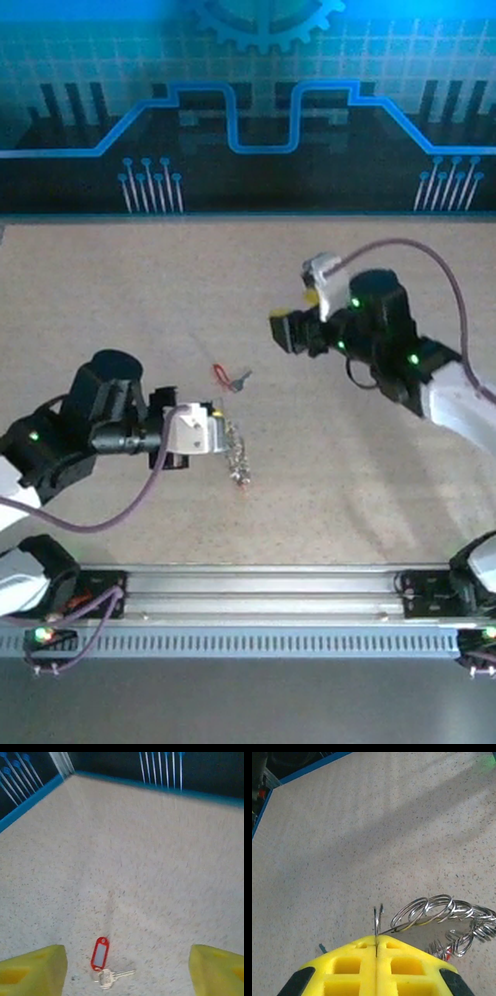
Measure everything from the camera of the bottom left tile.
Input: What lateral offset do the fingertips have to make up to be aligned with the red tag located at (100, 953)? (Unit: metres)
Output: Probably 0.037 metres to the left.
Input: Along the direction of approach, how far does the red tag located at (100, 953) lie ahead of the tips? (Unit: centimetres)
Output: That'd be 16.0 centimetres.
